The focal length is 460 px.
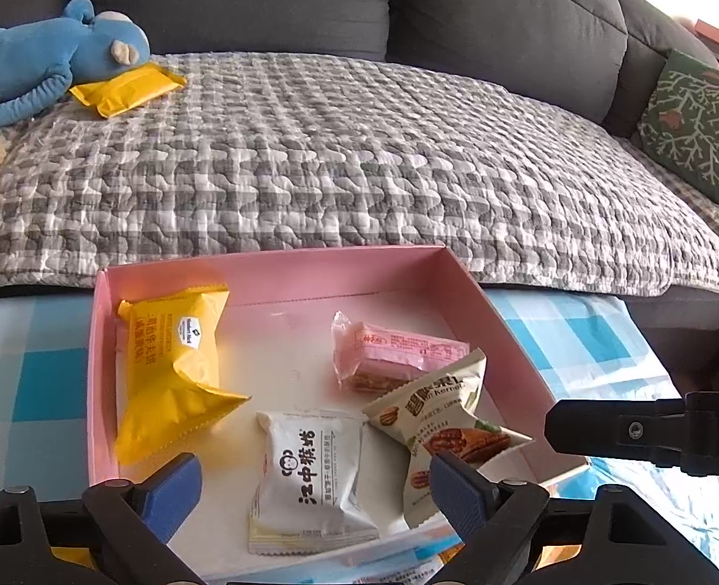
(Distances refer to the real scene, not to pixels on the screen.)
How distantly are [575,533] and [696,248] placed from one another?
65.9 centimetres

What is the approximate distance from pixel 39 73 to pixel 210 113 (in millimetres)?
253

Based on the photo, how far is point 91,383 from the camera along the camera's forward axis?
0.625ft

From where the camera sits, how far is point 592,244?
439mm

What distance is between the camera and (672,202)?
619mm

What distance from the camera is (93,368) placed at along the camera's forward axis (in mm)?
199

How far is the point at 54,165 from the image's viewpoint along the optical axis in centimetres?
32.1

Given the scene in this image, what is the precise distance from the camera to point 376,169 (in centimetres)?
38.0

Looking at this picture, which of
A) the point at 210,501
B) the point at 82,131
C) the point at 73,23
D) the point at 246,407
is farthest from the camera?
the point at 73,23

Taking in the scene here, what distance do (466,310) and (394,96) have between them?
371 millimetres

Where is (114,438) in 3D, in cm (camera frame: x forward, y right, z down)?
(20.3, -12.7, 7.3)

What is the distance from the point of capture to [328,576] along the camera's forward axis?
0.179 metres

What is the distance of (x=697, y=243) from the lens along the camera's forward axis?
0.550m

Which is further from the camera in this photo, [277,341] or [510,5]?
[510,5]

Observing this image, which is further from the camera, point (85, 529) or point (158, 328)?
point (158, 328)

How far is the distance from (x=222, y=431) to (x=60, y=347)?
0.131 meters

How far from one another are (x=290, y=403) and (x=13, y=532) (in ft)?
0.662

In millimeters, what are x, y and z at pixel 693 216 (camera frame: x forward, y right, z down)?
(630, 580, -150)

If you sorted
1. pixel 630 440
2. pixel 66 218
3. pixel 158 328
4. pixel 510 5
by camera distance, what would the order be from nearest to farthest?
pixel 630 440 → pixel 158 328 → pixel 66 218 → pixel 510 5

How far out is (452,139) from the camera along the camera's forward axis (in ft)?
1.498

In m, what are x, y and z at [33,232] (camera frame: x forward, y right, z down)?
(0.278, -0.241, -0.054)

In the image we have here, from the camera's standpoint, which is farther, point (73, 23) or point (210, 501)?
point (73, 23)

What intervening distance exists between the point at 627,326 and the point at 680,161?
70.8cm
